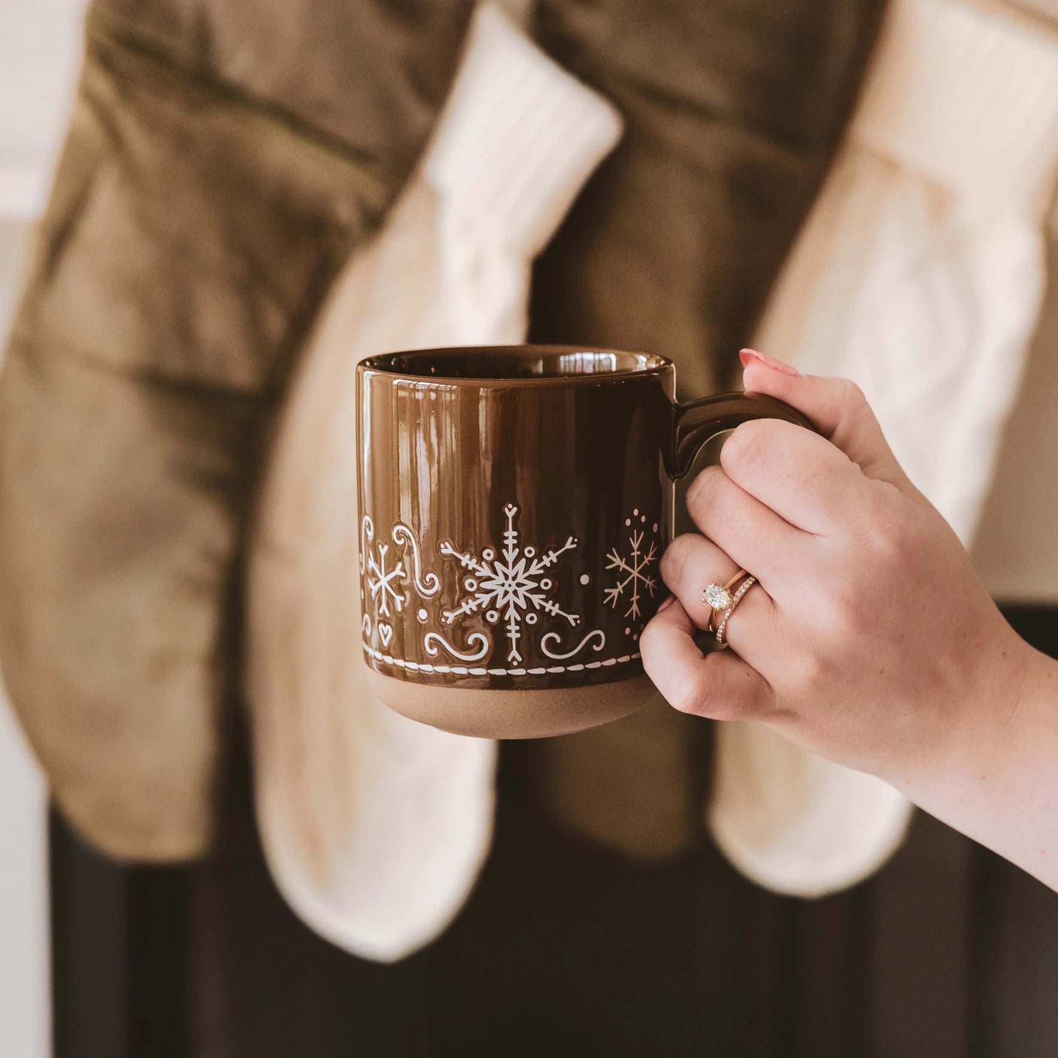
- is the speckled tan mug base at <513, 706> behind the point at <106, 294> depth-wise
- No
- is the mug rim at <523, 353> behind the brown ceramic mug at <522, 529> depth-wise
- Yes
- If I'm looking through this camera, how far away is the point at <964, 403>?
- Roughly 0.720 metres
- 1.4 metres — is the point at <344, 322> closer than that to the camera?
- Yes
